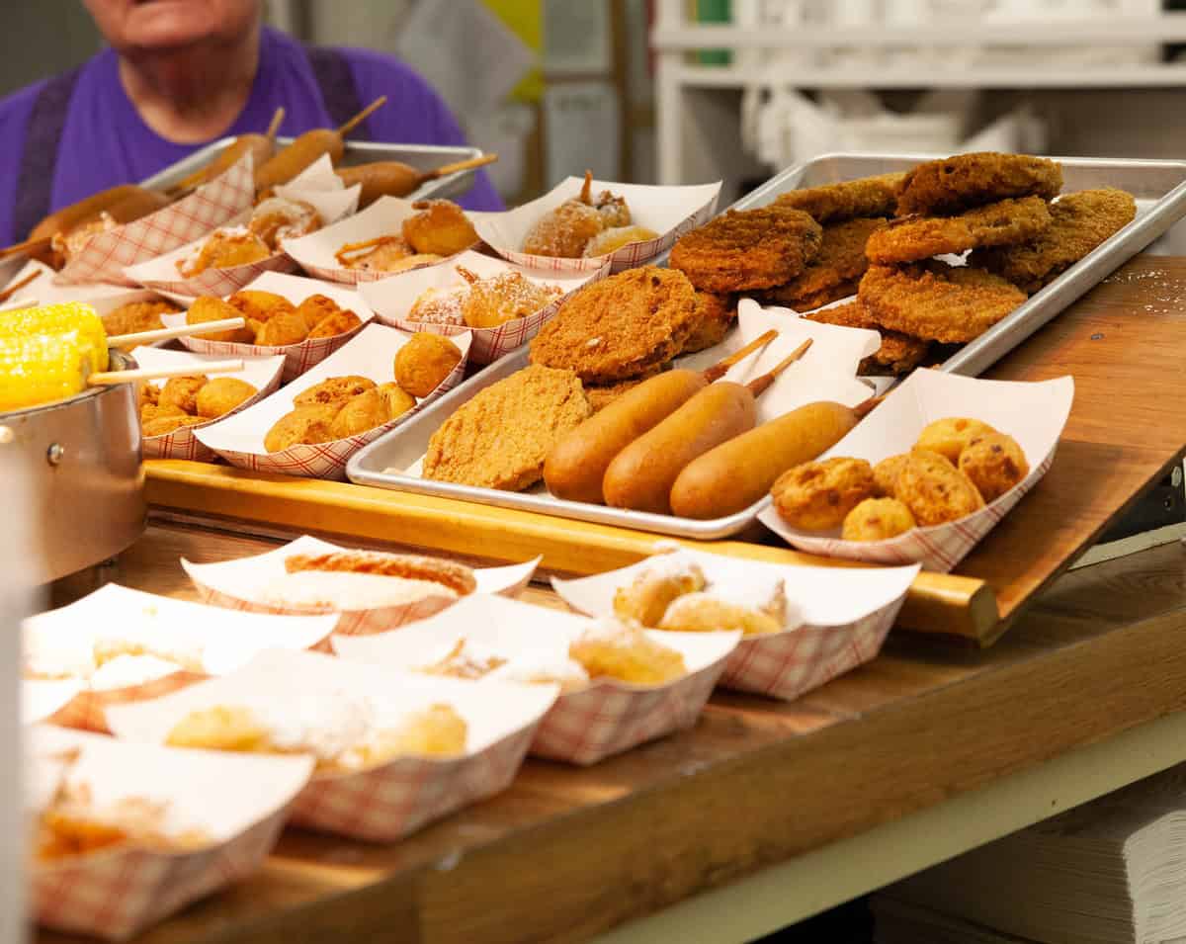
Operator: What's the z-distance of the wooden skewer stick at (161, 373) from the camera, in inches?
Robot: 55.5 inches.
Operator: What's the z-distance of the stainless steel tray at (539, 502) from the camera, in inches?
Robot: 58.2 inches.
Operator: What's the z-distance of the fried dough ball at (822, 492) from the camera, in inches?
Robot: 54.1 inches.
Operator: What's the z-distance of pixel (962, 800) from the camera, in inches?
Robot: 51.7 inches.
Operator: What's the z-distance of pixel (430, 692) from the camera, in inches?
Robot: 46.6 inches.
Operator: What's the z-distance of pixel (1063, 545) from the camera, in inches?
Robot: 53.8 inches.
